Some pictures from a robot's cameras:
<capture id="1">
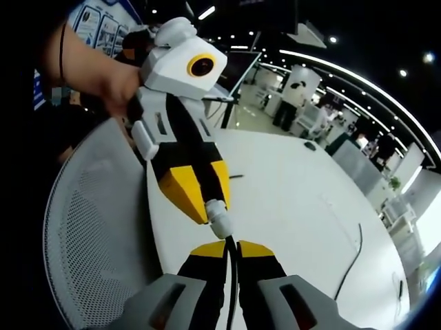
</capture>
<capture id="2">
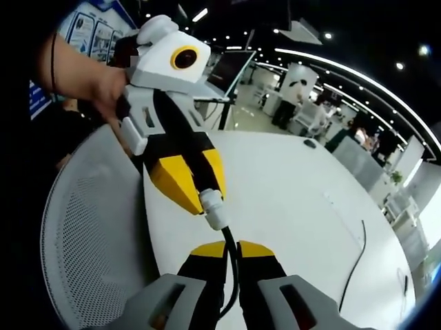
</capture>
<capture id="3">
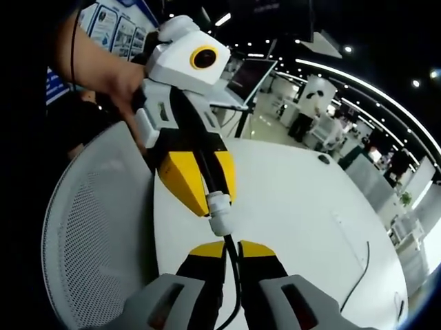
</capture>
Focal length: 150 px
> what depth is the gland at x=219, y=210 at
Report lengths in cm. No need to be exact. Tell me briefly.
It's about 11 cm away.
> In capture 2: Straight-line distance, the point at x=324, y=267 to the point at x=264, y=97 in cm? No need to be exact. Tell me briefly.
455 cm or so.
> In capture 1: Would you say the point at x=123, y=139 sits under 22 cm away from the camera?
no
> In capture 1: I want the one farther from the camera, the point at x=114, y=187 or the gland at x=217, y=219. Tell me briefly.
The point at x=114, y=187 is farther.
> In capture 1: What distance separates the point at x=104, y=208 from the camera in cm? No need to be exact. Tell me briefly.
The point at x=104, y=208 sits about 18 cm away.
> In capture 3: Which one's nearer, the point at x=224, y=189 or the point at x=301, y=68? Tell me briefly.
The point at x=224, y=189 is closer.
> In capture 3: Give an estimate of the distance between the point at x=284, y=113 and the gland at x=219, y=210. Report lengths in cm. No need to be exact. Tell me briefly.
Approximately 439 cm.
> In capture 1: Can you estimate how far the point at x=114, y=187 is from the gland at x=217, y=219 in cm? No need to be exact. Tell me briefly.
My estimate is 24 cm.
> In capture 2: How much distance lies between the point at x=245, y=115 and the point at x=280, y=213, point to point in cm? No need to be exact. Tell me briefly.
Around 352 cm.
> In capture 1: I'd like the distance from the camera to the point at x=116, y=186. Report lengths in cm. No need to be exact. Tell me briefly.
Maybe 23 cm.
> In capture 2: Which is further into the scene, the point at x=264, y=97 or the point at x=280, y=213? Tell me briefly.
The point at x=264, y=97 is farther.
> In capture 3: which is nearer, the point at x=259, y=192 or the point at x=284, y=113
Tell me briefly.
Going with the point at x=259, y=192.
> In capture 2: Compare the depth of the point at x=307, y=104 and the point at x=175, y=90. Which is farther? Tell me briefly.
The point at x=307, y=104 is farther.
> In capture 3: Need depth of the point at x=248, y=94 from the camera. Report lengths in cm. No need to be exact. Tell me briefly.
The camera is 53 cm from the point at x=248, y=94.
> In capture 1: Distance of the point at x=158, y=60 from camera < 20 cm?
yes
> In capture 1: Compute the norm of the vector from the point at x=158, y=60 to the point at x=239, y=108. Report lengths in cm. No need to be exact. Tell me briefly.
Just about 393 cm.
